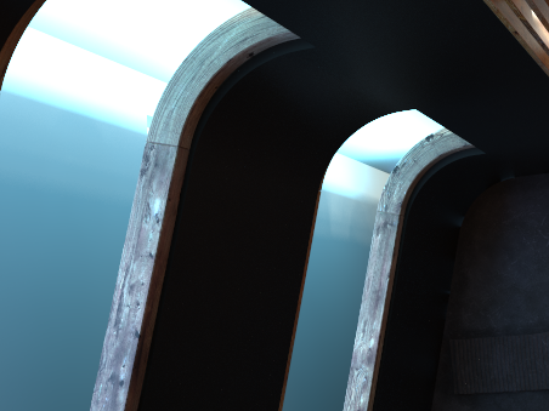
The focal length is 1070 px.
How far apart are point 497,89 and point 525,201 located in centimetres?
355

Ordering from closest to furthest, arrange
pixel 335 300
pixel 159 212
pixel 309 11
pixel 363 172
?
1. pixel 309 11
2. pixel 159 212
3. pixel 335 300
4. pixel 363 172

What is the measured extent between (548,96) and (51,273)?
2952mm

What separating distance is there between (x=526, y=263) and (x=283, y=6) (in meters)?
5.51

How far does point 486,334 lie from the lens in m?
9.20

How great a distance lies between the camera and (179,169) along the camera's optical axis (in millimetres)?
4943

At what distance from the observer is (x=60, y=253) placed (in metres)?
6.03

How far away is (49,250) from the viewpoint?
234 inches

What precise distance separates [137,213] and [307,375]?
4.39 m

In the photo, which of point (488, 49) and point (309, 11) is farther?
point (488, 49)

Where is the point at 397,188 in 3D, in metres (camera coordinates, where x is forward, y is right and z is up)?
(7.92, 0.91, 0.13)

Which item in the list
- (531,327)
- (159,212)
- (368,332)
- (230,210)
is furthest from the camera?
(531,327)

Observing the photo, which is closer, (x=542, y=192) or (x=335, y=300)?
(x=542, y=192)

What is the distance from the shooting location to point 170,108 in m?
4.94

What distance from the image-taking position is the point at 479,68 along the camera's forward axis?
17.5ft

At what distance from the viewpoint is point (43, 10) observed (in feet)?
18.6

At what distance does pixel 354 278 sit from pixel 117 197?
163 inches

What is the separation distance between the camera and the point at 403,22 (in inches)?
177

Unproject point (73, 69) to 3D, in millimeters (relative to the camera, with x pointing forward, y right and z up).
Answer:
(6299, -1189, 805)

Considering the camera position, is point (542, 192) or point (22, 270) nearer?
point (22, 270)

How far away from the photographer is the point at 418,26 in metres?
4.55

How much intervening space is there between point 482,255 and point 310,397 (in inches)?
74.7

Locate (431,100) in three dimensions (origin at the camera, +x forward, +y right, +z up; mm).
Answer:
(5967, 889, 594)
